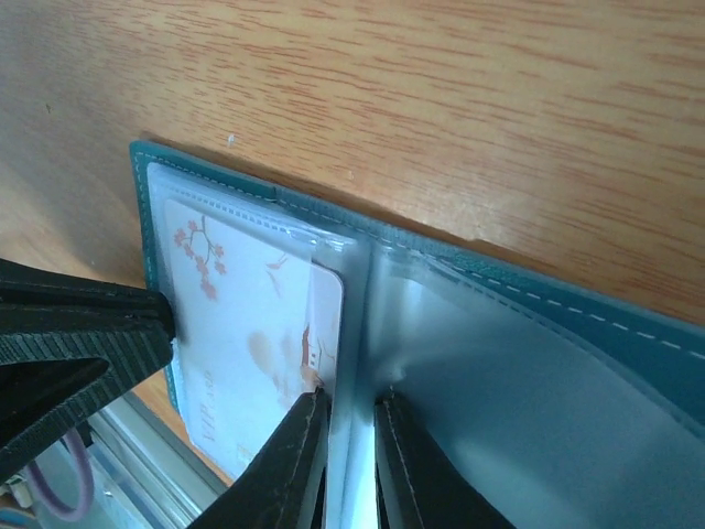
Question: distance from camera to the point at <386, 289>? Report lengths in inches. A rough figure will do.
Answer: 3 inches

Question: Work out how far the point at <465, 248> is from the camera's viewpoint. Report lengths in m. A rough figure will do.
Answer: 0.07 metres

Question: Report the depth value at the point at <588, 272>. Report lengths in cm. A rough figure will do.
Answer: 6 centimetres

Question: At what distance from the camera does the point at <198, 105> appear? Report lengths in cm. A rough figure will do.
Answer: 10 centimetres

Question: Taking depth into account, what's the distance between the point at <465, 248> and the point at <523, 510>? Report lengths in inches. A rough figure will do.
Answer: 2 inches

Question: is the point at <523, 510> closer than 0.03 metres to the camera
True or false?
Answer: False

